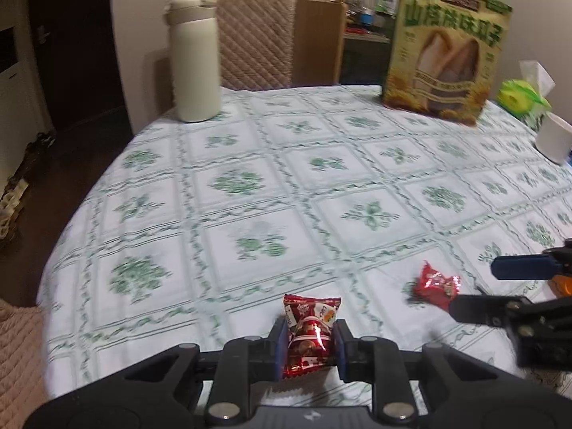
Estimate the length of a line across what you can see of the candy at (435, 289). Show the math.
True size ≈ 2.3 cm
Endpoints: (429, 303), (443, 274)
Size in pixels = sqrt((443 - 429)^2 + (303 - 274)^2) = 32 px
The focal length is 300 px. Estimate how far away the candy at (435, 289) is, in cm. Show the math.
Distance = focal length * true size / size in pixels = 300 * 2.3 / 32 = 21.6 cm
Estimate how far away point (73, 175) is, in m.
1.415
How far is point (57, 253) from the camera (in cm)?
20.9
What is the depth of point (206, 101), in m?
0.350
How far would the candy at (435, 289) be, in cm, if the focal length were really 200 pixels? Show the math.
Distance = focal length * true size / size in pixels = 200 * 2.3 / 32 = 14.4 cm
